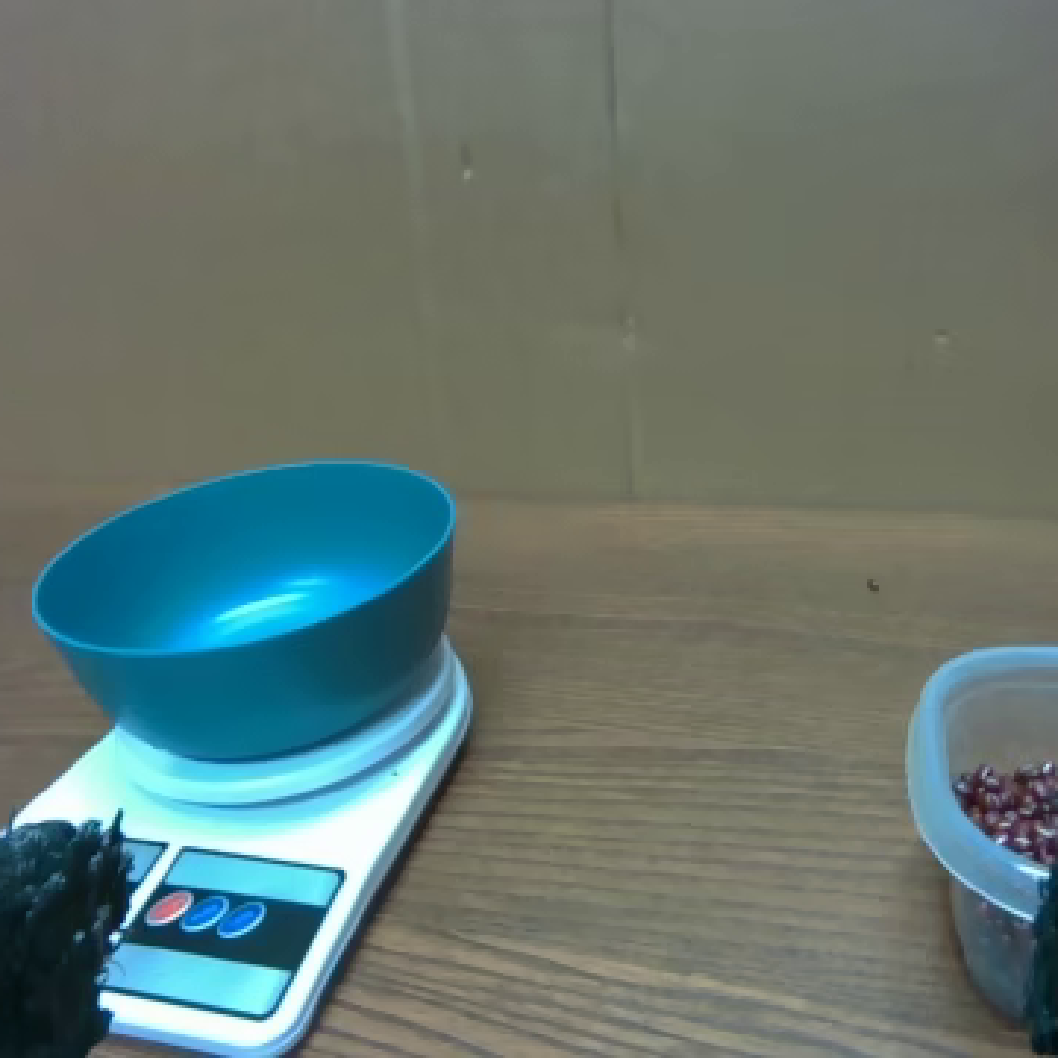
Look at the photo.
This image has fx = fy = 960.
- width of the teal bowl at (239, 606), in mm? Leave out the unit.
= 137
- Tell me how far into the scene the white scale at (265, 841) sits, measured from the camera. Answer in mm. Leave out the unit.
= 343
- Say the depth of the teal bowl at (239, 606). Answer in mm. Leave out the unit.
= 455
